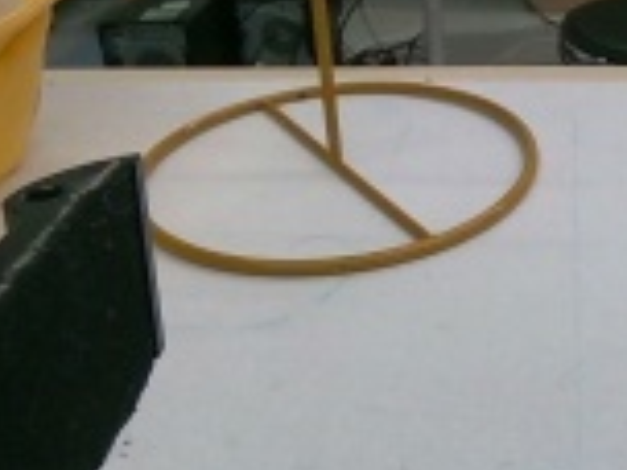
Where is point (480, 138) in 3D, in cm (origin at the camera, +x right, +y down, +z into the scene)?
(7.0, -4.0, 36.5)

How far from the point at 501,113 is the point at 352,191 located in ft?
0.272

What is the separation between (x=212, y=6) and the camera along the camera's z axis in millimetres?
1715

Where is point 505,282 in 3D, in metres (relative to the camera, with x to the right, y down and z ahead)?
(0.060, 0.015, 0.277)

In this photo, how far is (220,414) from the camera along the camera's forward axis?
0.792 ft

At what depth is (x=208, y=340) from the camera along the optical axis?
0.271 m

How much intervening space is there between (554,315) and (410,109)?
167 mm

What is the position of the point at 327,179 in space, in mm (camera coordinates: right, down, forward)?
(7, -22, 349)

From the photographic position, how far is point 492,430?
222mm

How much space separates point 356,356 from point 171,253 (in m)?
0.090

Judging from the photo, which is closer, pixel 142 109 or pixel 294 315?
pixel 294 315

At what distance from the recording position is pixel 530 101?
15.59 inches

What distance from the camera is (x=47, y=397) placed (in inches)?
3.10

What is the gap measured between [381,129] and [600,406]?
7.42 inches

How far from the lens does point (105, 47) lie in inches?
65.96

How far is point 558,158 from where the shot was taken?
345 mm

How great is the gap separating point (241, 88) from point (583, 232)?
0.692 ft

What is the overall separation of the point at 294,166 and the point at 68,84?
180mm

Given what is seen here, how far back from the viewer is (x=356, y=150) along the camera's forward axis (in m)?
0.371

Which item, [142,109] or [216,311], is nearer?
[216,311]
